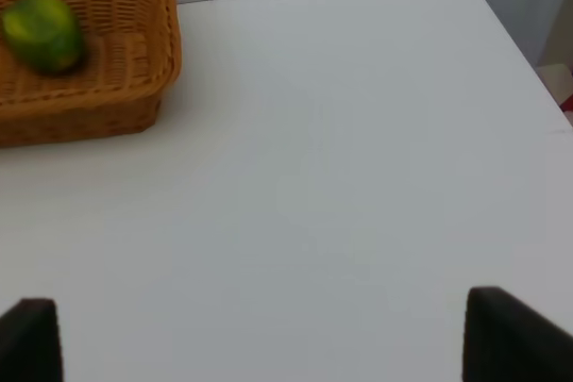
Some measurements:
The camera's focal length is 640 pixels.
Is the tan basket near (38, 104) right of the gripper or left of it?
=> The tan basket near (38, 104) lies to the gripper's left.
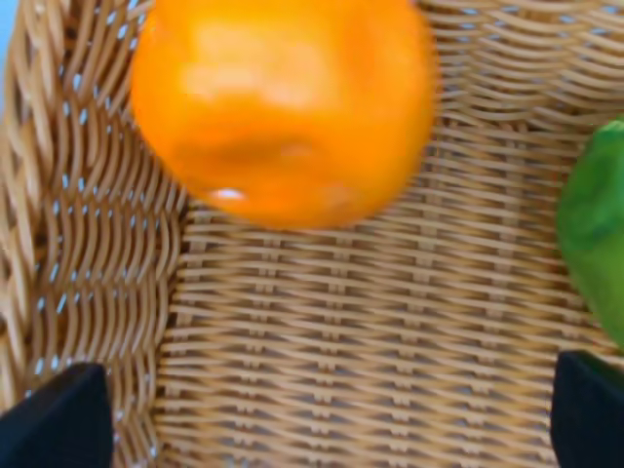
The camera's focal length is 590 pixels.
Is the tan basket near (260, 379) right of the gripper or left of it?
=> The tan basket near (260, 379) lies to the gripper's left.
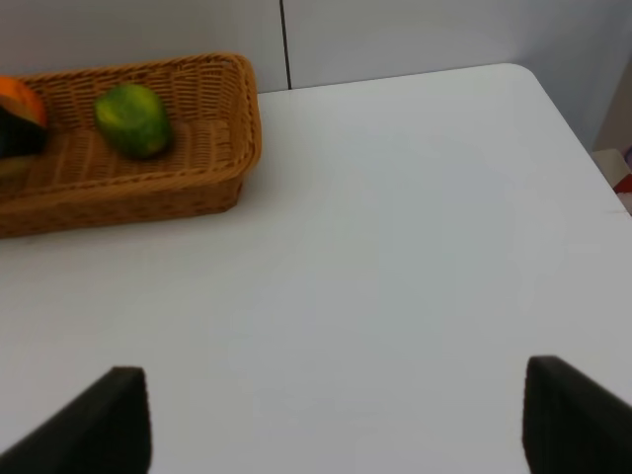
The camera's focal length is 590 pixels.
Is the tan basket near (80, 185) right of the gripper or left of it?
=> The tan basket near (80, 185) lies to the gripper's left.
